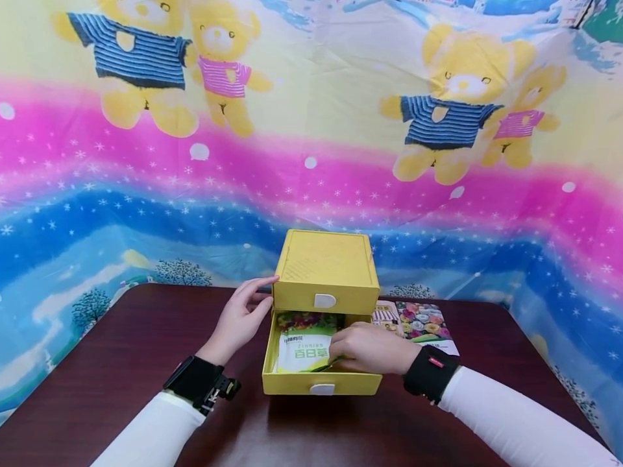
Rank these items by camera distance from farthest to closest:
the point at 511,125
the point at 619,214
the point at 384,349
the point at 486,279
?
the point at 486,279, the point at 511,125, the point at 619,214, the point at 384,349

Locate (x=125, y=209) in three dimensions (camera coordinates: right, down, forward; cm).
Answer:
(-41.8, -6.1, 73.4)

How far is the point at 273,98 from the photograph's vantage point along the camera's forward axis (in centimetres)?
57.4

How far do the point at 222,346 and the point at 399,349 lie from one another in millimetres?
258

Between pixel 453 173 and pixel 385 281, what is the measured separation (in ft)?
1.179

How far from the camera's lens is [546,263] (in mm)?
708

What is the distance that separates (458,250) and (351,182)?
0.355 meters

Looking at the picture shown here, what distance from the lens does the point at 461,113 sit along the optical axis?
0.557 m

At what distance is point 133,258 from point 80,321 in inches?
7.34

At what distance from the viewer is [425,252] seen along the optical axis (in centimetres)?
78.4

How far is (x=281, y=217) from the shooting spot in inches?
26.66

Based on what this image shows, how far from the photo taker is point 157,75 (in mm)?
602

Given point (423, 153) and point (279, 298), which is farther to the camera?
point (423, 153)

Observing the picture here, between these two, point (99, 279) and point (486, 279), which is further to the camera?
point (486, 279)

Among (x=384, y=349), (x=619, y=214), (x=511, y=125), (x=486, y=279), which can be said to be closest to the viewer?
(x=384, y=349)

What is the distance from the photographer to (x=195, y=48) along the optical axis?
56.5cm

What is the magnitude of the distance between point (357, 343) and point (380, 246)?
0.349m

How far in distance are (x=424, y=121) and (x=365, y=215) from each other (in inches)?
10.30

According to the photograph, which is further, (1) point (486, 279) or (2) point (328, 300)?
(1) point (486, 279)

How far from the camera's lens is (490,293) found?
2.789 feet

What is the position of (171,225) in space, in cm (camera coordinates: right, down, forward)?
(-31.7, -2.1, 73.0)

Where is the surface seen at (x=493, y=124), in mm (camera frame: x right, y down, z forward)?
(365, -242, 585)

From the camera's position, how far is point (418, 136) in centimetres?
59.4
